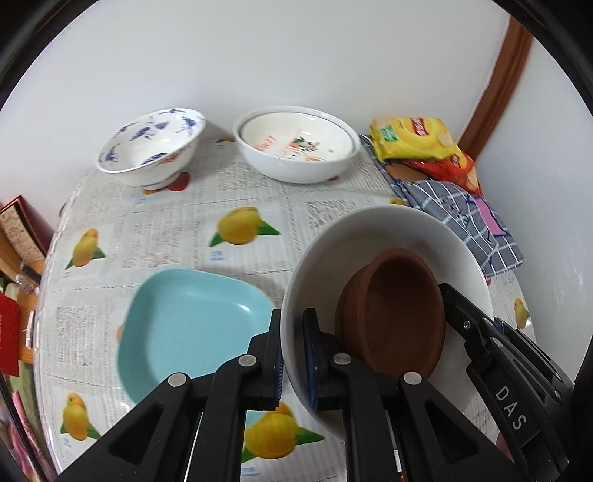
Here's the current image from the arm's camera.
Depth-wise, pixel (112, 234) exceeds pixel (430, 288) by 13.8 centimetres.
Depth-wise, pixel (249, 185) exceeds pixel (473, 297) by 21.9 centimetres.
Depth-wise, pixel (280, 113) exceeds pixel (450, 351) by 24.7 centimetres.
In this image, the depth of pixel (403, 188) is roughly 34.0 centimetres.
